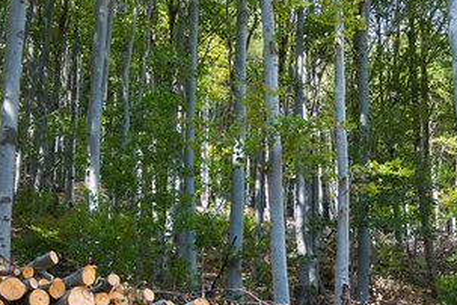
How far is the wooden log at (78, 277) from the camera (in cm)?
505.5
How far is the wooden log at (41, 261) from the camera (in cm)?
527.0
